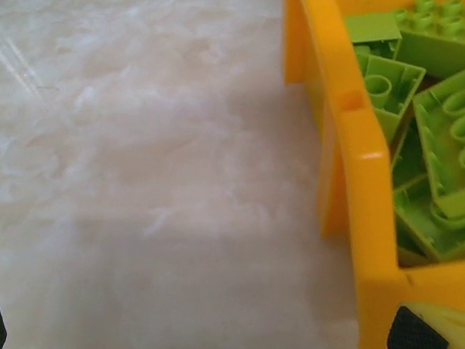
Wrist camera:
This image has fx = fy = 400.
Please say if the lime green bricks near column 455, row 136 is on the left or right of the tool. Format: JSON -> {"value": "right"}
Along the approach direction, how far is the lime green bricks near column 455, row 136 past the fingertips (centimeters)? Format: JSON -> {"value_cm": 5.9}
